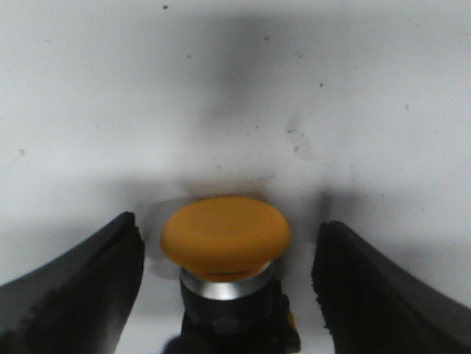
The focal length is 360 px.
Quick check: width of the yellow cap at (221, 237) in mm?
Roughly 40 millimetres.
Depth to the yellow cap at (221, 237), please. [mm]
Its depth is about 100 millimetres.
